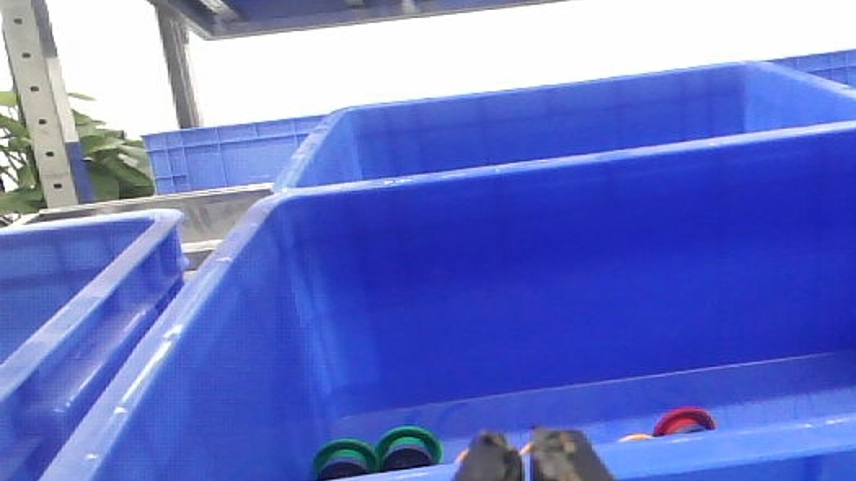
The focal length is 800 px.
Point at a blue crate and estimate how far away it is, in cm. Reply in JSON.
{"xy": [421, 136], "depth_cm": 78.5}
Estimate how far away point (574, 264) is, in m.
0.516
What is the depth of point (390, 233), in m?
0.496
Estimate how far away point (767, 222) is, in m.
0.518
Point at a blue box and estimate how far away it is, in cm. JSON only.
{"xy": [780, 278], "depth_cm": 53.5}
